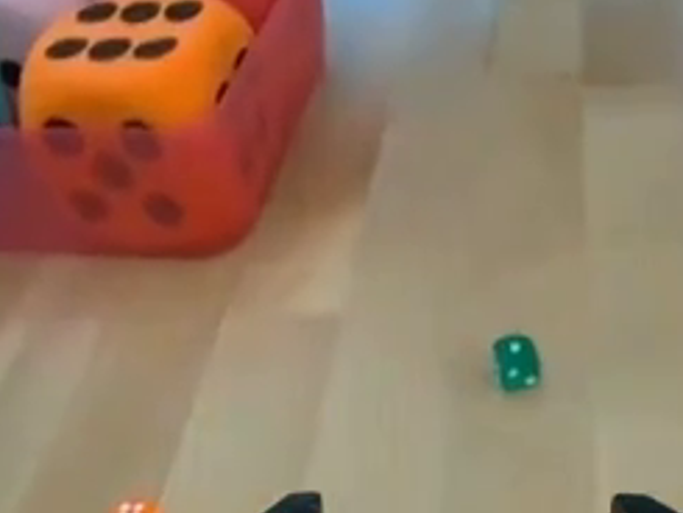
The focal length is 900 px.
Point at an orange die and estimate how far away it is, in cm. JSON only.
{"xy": [132, 62], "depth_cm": 34.6}
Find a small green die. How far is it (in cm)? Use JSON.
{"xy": [517, 352], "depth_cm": 31.4}
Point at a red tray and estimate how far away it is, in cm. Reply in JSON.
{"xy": [115, 190], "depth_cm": 37.0}
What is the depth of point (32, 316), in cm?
38.0
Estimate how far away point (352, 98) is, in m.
0.46
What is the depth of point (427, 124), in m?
0.44
